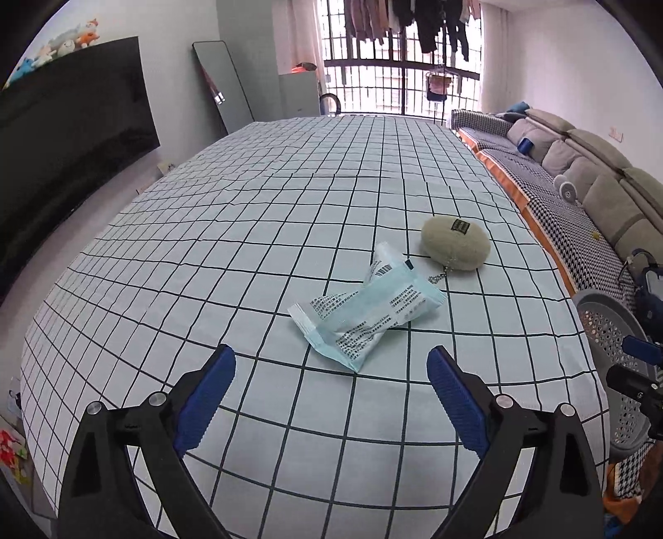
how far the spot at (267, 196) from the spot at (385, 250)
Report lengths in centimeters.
I'd say 24.7 centimeters.

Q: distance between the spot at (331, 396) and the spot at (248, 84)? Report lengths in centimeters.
Just about 245.7 centimeters.

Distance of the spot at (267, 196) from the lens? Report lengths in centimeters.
The camera is 38.0 centimeters from the spot at (267, 196).

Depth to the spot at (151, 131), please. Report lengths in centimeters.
About 105.4 centimeters.

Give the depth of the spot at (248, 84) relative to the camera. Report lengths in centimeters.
Close to 168.1 centimeters.

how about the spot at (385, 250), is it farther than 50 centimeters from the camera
no

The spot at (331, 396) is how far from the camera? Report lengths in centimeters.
About 16.7 centimeters.

